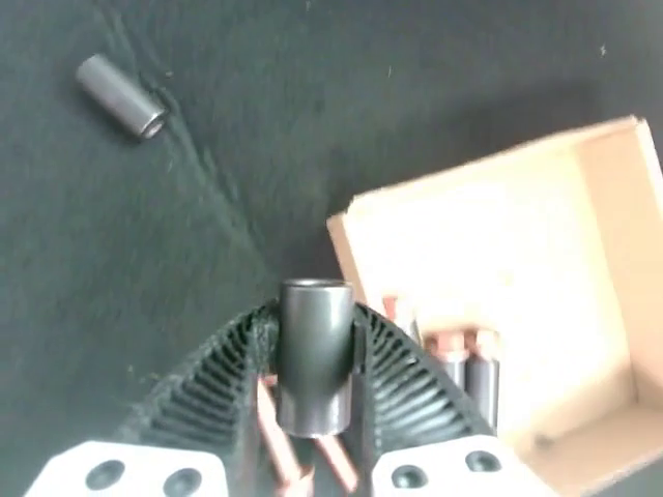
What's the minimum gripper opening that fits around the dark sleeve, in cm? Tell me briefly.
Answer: 2.0 centimeters, roughly.
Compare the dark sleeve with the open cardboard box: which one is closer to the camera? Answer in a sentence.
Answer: I'd say the dark sleeve.
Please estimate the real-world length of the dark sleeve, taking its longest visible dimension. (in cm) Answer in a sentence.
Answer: It comes to about 4.1 centimeters.
